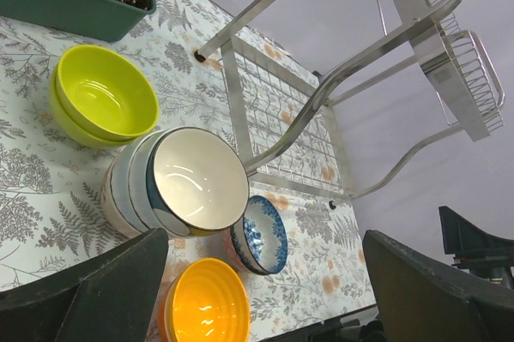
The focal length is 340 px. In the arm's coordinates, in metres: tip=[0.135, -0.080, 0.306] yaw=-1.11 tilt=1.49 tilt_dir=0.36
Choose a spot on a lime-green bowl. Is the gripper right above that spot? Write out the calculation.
Lime-green bowl: at (77, 134)
Spot straight below the gripper: (25, 323)
Error right in the picture ≈ -0.031 m (measured parallel to the ground, though from here the point appears right of the landing spot)
Error up in the picture ≈ 0.180 m
Picture right, in the arm's axes = (cos(yaw), sin(yaw)) = (cos(-1.11), sin(-1.11)) = (0.445, -0.896)
Picture up, in the arm's axes = (-sin(yaw), cos(yaw)) = (0.896, 0.445)
Move = error right × picture right + error up × picture up = -0.031 × (0.445, -0.896) + 0.180 × (0.896, 0.445) = (0.147, 0.108) m
Goal = tip + move = (0.135, -0.080) + (0.147, 0.108) = (0.282, 0.028) m
Length of the move = √(0.147² + 0.108²) = 0.182 m
Lined up (within 0.02 m)? 0.182 ≥ 0.02, so no
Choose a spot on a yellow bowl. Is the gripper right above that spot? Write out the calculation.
Yellow bowl: at (104, 92)
Spot straight below the gripper: (25, 323)
Error right in the picture ≈ -0.022 m (measured parallel to the ground, though from here the point appears right of the landing spot)
Error up in the picture ≈ 0.258 m
Picture right, in the arm's axes = (cos(yaw), sin(yaw)) = (cos(-1.11), sin(-1.11)) = (0.445, -0.896)
Picture up, in the arm's axes = (-sin(yaw), cos(yaw)) = (0.896, 0.445)
Move = error right × picture right + error up × picture up = -0.022 × (0.445, -0.896) + 0.258 × (0.896, 0.445) = (0.221, 0.135) m
Goal = tip + move = (0.135, -0.080) + (0.221, 0.135) = (0.356, 0.055) m
Length of the move = √(0.221² + 0.135²) = 0.259 m
Lined up (within 0.02 m)? 0.259 ≥ 0.02, so no
